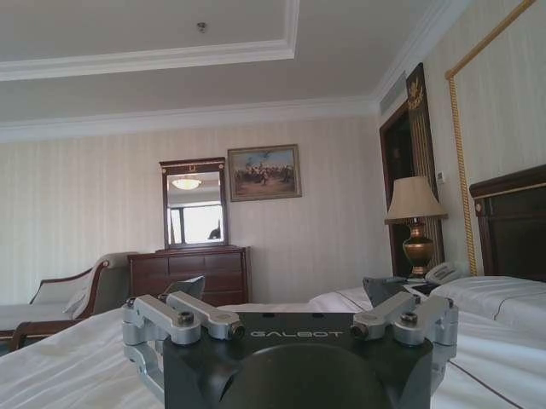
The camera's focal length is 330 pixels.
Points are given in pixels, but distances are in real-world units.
Q1. Based on this photo, what's the distance between point column 309, row 231 and point column 273, row 158?
A1. approx. 0.87 m

Q2. In terms of depth, which comes first from the camera: point column 309, row 155 or point column 301, row 60?
A2. point column 301, row 60

Q3. Estimate how far from the lens point column 309, row 231 is.
A3. approx. 3.57 m

Q4. Relative to the camera, is point column 273, row 158 nearer than point column 38, row 21? (Y/N)
A4. N

Q5. How far off is point column 78, row 17 from whoever took this picture?
A5. approx. 2.26 m

Q6. Report the depth value at point column 55, row 286.
A6. approx. 3.43 m

